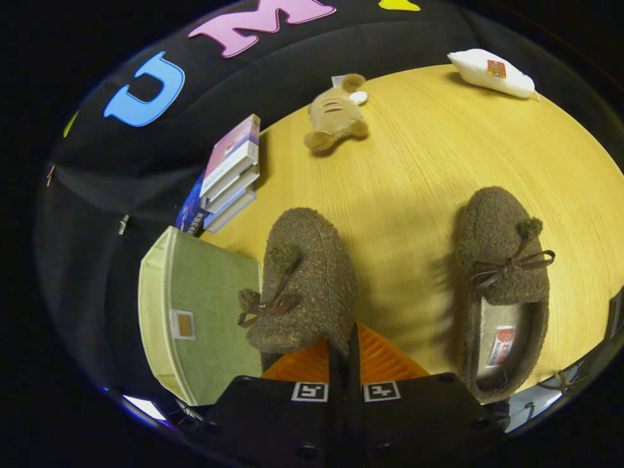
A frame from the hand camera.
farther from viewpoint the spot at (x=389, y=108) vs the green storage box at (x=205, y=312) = The spot at (x=389, y=108)
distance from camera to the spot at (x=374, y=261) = 10 in
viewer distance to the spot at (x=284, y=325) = 4 in
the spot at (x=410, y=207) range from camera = 10 in
